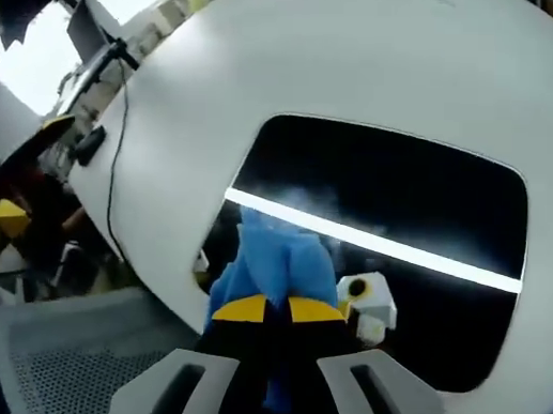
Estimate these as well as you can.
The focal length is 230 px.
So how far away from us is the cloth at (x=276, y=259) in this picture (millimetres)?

Roughly 113 mm from the viewpoint.

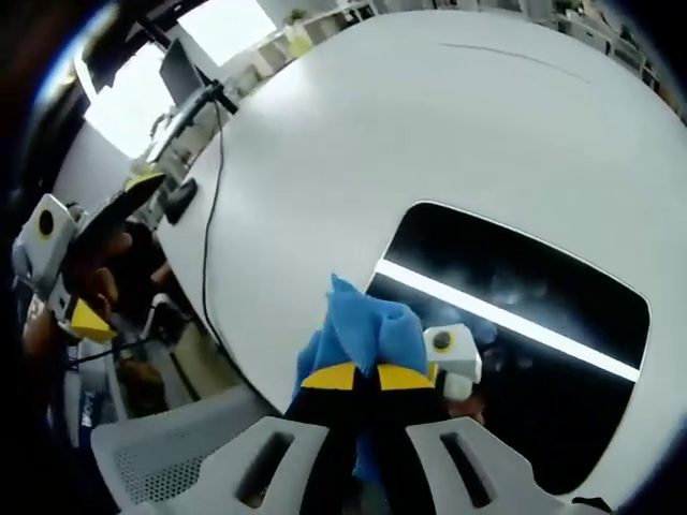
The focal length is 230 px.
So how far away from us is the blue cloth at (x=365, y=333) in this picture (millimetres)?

Roughly 110 mm from the viewpoint.

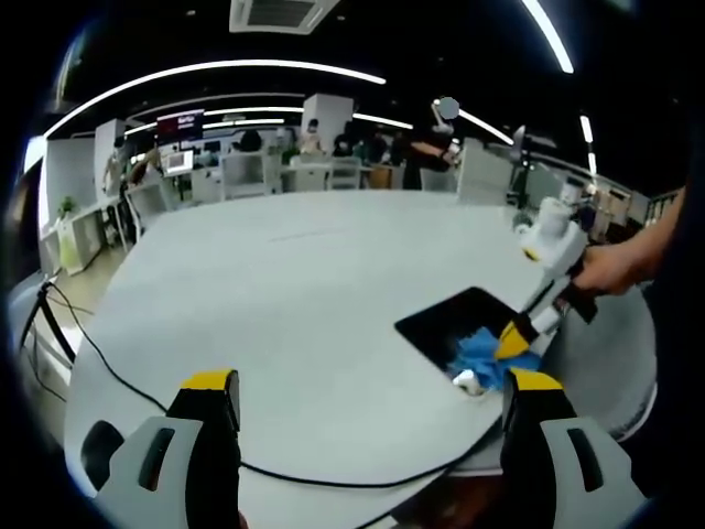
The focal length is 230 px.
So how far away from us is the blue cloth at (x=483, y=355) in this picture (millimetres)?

Roughly 257 mm from the viewpoint.

